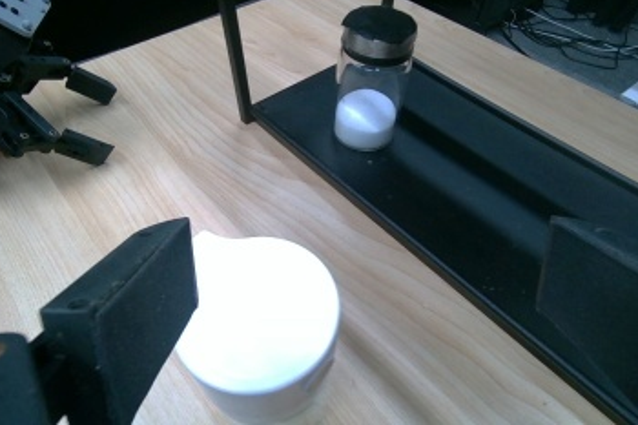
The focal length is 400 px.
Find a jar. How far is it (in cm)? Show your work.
Location: (374, 81)
Edges: (338, 73), (405, 82)
Span in the image = sqrt((405 - 338)^2 + (82 - 73)^2) = 68 px
True span: about 5.3 cm
Depth = focal length * true span / span in the image = 400 * 5.3 / 68 = 31.2 cm
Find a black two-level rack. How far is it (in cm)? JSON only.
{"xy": [491, 196], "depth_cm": 33.3}
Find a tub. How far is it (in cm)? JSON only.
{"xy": [256, 340], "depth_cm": 13.3}
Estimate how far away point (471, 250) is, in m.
0.297
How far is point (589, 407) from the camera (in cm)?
24.4
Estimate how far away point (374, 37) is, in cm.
27.8
